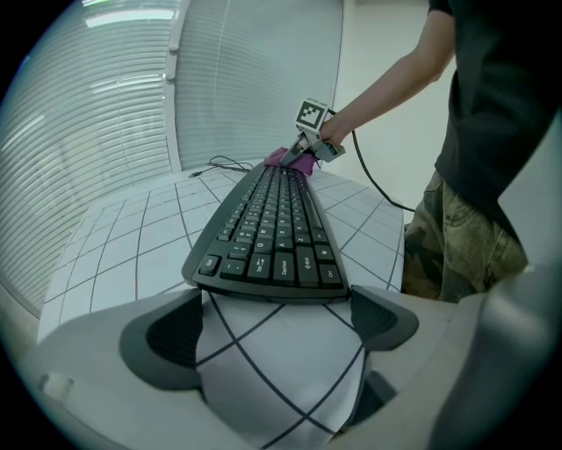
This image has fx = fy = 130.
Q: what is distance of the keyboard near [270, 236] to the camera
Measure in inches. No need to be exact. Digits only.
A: 5
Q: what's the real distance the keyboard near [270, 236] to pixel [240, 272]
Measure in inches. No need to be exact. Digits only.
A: 2
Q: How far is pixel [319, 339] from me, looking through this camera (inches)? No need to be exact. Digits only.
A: 3
